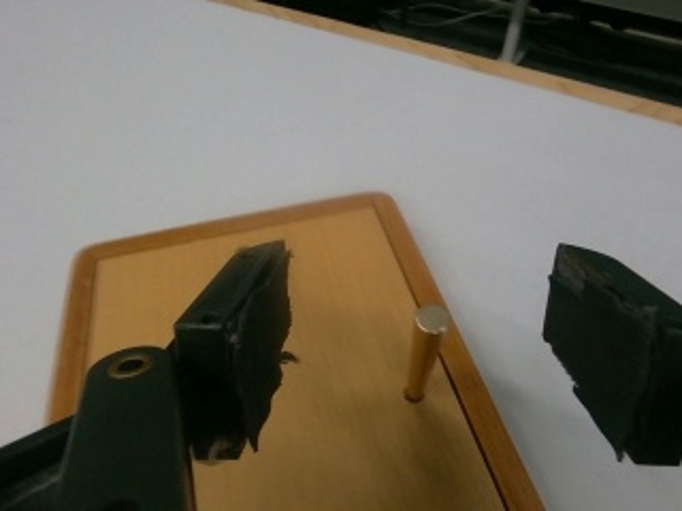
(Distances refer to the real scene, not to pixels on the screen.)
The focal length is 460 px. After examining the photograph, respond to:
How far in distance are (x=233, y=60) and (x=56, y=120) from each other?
0.112 meters

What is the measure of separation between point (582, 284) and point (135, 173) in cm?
21.9

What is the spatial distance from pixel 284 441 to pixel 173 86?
24.4 centimetres

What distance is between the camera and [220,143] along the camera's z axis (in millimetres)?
252

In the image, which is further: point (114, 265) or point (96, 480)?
point (114, 265)

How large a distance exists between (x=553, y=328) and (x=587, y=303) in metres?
0.014

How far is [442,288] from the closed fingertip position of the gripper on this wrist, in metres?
0.078

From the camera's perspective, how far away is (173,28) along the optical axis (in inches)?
13.71

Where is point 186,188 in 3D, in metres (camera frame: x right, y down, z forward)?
(-0.074, -0.032, 0.229)

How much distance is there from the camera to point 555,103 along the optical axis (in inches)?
10.78

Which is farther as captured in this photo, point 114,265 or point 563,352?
point 114,265

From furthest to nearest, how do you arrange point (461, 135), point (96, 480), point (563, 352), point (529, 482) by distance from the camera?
point (461, 135) → point (529, 482) → point (563, 352) → point (96, 480)

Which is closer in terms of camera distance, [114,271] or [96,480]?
[96,480]

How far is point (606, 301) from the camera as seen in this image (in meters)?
0.074

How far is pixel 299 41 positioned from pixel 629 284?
312 millimetres

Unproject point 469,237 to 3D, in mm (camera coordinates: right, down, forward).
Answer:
(57, -8, 202)

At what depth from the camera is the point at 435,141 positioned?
0.249 metres

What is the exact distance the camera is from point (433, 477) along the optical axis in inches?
4.65

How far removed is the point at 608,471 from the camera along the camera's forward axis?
0.450ft

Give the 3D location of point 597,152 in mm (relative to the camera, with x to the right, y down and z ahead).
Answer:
(139, -56, 241)

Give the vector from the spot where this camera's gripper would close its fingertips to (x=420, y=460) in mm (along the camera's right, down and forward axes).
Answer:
(5, 48, 10)

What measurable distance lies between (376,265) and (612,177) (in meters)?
0.147

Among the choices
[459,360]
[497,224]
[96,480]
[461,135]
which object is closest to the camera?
[96,480]

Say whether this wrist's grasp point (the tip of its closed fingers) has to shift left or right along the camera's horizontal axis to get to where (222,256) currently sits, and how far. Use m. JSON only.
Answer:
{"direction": "left", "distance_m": 0.059}

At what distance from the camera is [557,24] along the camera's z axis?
6.004 ft

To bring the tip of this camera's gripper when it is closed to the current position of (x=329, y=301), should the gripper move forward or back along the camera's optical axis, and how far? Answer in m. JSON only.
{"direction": "forward", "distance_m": 0.044}

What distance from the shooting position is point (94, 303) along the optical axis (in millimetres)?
158
